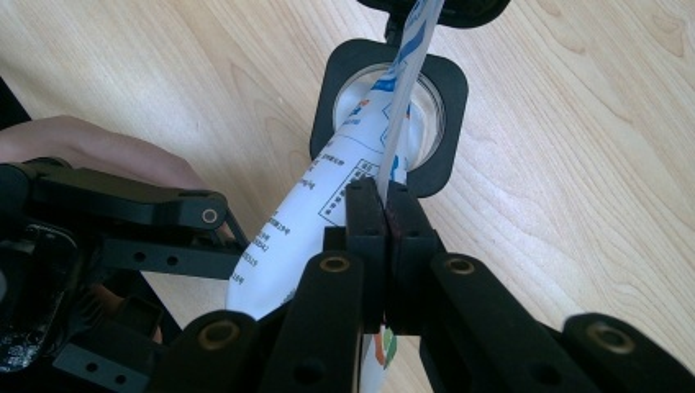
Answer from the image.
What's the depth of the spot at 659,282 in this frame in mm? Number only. 268
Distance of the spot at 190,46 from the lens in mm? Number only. 254
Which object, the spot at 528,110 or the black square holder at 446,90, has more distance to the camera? spot at 528,110
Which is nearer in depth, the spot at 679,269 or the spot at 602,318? spot at 602,318
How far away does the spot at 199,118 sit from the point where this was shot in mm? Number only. 254
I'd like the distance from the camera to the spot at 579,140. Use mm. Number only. 265
